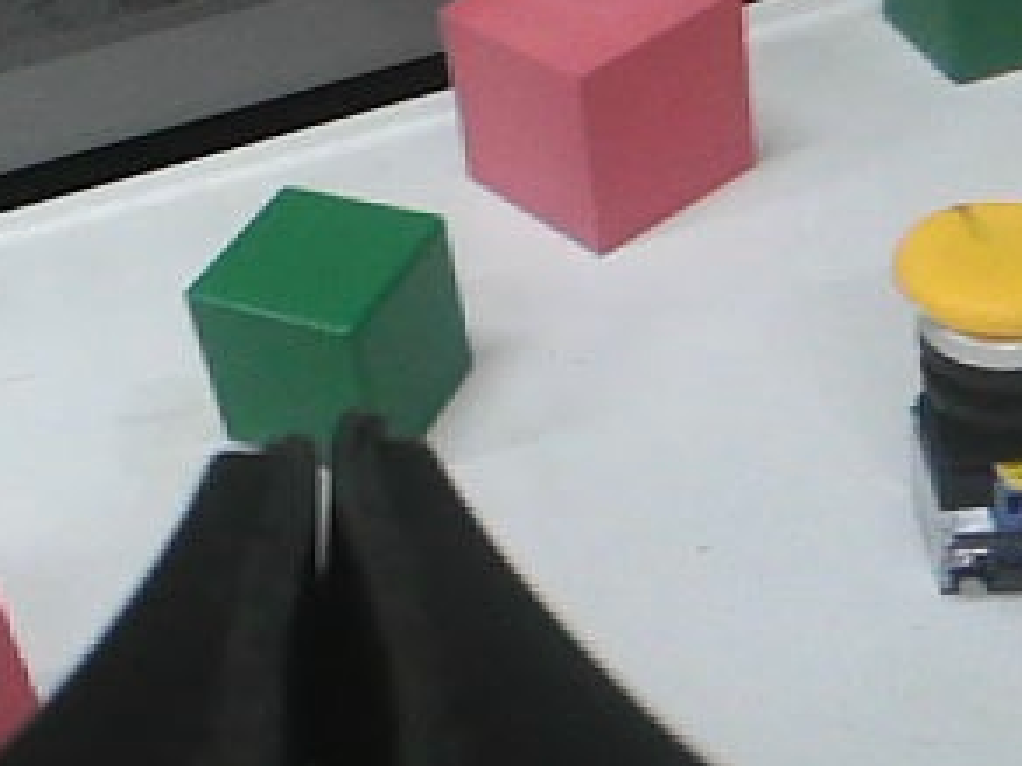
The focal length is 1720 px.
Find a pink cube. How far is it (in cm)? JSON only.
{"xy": [600, 64], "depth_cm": 44.7}
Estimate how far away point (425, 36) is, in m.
0.562
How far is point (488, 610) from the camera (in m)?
0.088
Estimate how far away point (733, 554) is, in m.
0.381
